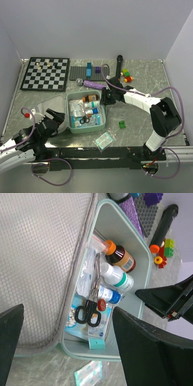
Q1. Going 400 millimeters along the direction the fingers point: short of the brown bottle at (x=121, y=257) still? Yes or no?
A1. no

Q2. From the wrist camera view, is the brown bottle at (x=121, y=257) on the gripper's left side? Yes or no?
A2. no

